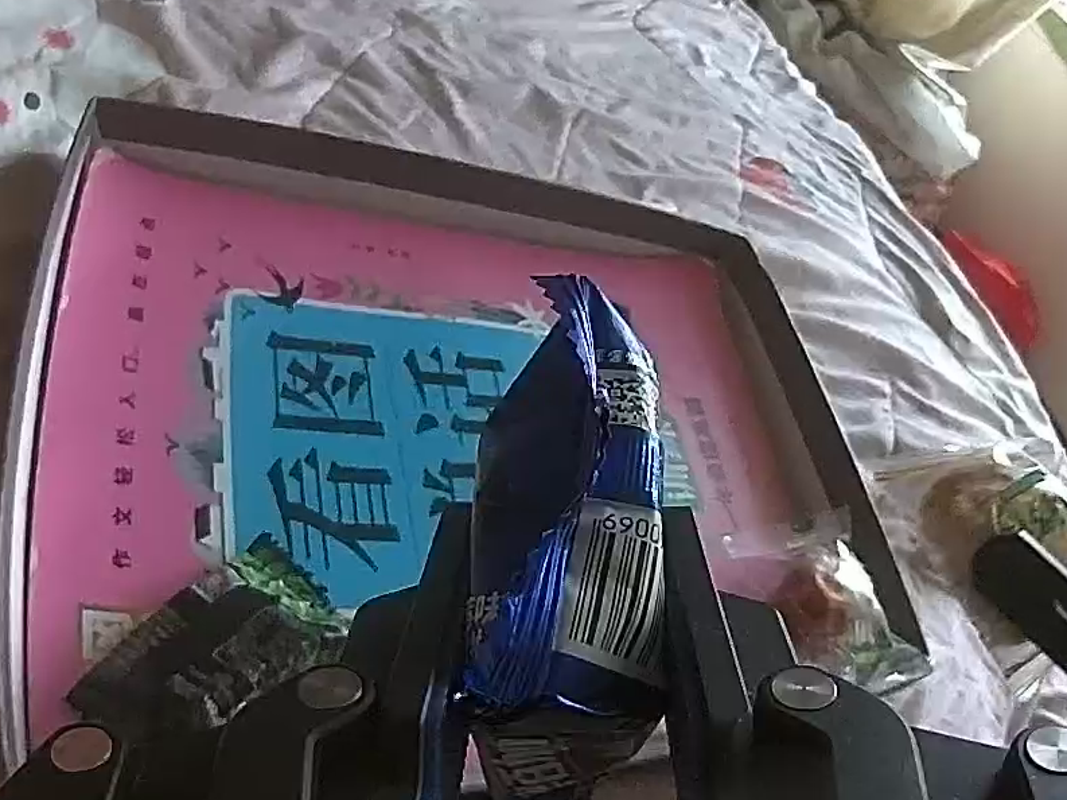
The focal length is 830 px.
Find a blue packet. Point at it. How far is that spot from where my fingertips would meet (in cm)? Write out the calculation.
Where the fingertips would meet: at (574, 532), depth ≈ 13.1 cm
Blue packet: at (567, 593), depth ≈ 8.7 cm
Ahead = object depth − fingertip depth = 8.7 − 13.1 = -4.4 cm
Right of the fingertips ≈ -0.1 cm
Down from the fingertips ≈ -0.4 cm
Distance = √(ahead² + right² + down²) = √((-4.4)² + (-0.1)² + (-0.4)²) = 4.4 cm
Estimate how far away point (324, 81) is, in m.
0.379
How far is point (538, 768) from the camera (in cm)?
9.2
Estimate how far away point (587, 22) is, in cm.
60.0
